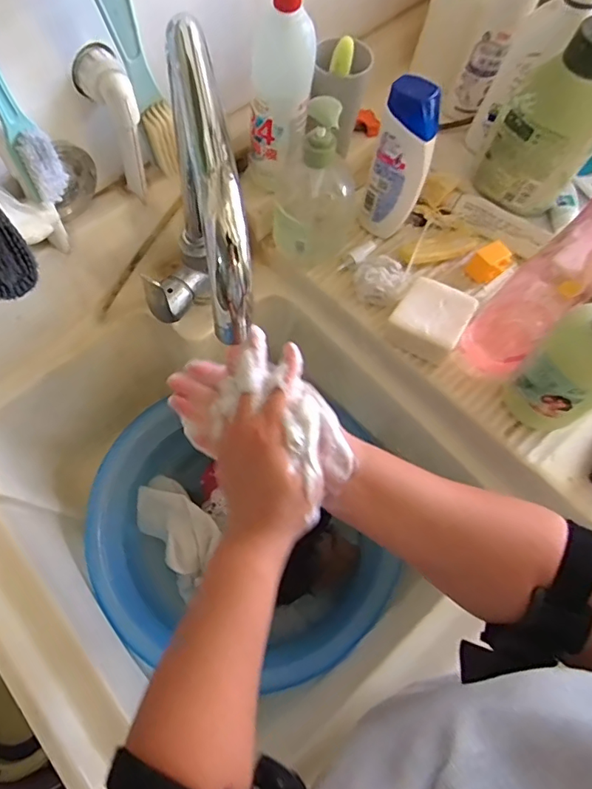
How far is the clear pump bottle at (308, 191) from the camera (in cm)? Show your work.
Edge pixels: (320, 95), (312, 266)
Real size ≈ 17.9 cm
Apparent size = √((320 - 312)² + (266 - 95)²) = 171 px
Focal length ≈ 490 px
Depth = focal length × real size / apparent size = 490 × 17.9 / 171 = 51.3 cm
